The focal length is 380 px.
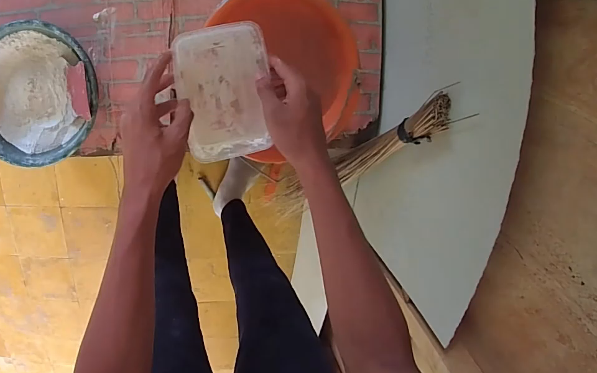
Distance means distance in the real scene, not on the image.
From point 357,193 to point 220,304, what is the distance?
743mm

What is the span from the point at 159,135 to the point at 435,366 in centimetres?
58.9

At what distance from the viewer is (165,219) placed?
841 mm

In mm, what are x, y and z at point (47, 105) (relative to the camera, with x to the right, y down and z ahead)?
(-432, -141, 550)

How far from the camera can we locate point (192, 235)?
1211mm

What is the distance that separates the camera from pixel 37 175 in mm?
968

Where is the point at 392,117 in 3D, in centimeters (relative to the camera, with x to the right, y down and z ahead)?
(19.5, -13.1, 75.0)

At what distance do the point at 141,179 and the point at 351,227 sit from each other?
0.771 ft

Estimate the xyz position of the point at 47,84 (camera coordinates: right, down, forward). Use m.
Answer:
(-0.422, -0.175, 0.534)

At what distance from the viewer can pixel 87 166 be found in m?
1.043

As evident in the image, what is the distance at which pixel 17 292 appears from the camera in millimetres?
1110

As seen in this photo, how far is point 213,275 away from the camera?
129.9 cm

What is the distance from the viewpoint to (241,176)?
1106 mm

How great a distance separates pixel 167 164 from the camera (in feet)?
1.265

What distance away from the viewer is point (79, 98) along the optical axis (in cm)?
52.8
